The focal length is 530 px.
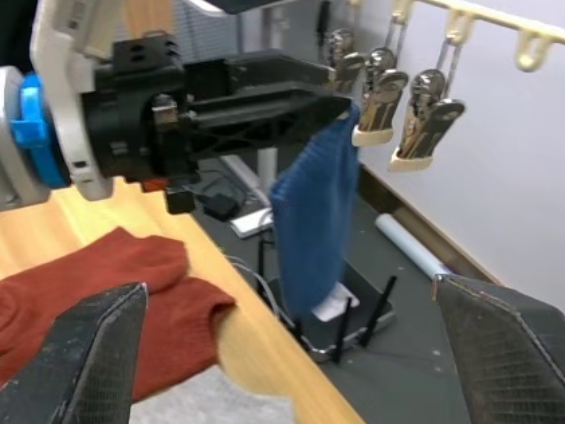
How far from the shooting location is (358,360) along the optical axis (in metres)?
1.125

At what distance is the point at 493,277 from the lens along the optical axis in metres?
1.197

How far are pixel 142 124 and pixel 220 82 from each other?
0.057m

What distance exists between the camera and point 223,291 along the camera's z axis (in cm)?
41.5

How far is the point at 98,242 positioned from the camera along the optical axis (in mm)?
452

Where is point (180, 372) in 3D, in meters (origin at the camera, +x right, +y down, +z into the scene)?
(-0.071, 0.111, 0.356)

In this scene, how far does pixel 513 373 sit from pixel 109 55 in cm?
17.8

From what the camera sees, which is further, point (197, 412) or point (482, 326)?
point (197, 412)

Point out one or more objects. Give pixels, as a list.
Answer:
- blue sock (313, 222)

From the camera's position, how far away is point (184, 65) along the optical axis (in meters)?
0.246

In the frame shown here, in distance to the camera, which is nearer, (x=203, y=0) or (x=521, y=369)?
(x=521, y=369)

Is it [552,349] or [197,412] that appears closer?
[552,349]

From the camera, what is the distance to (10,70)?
21.5 centimetres

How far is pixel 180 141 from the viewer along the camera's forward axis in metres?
0.208

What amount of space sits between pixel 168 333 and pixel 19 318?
116 millimetres

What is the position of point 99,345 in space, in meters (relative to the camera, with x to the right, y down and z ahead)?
(-0.027, 0.019, 0.074)

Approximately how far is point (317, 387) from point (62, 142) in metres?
0.245

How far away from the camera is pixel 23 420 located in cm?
6.0
